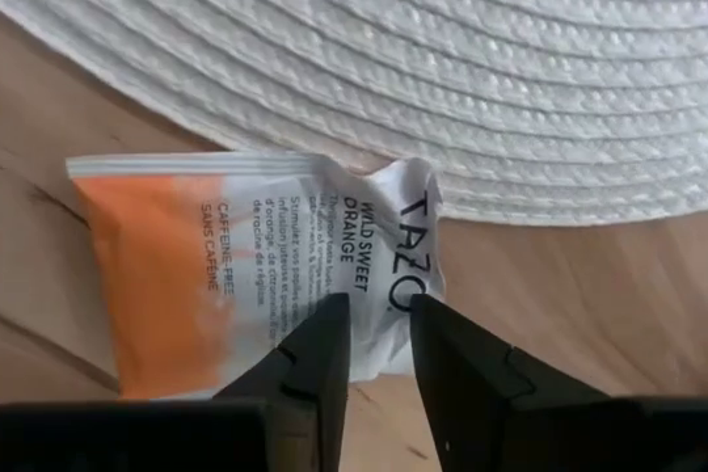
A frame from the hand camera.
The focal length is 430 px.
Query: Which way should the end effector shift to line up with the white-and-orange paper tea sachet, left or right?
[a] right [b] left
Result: b
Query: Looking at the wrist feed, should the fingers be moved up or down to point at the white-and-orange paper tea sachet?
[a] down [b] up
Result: b
